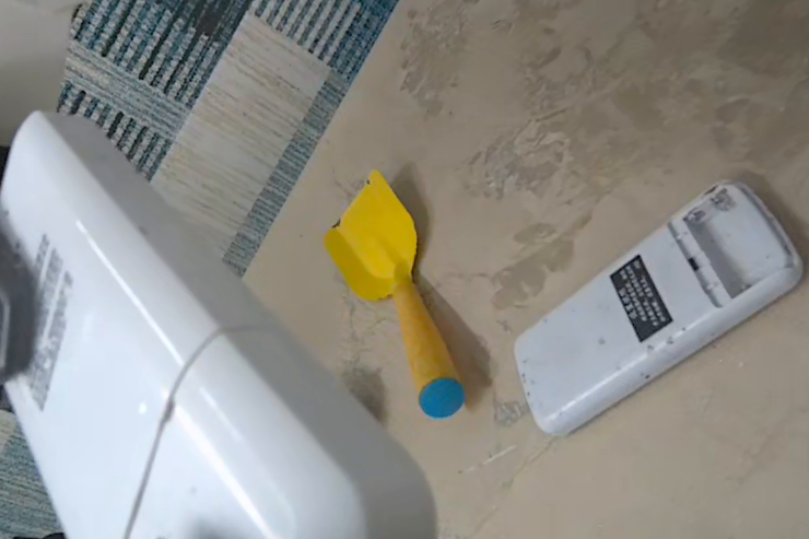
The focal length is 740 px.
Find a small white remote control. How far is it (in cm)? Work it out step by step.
Pixel: (718, 261)
Endpoints: (526, 394), (775, 221)
Size in pixels = √((775 - 526)² + (394 - 221)²) = 303 px
Actual size ≈ 13.1 cm
Distance from the camera = focal length · actual size / size in pixels = 740 · 13.1 / 303 = 32.0 cm
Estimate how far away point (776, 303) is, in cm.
30.2
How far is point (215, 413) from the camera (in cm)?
9.6
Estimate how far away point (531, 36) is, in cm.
50.6
